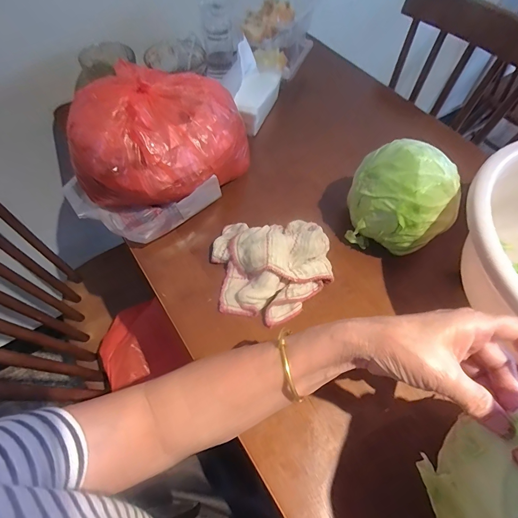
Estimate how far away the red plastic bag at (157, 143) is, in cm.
44.2
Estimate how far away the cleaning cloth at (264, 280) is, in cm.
40.8
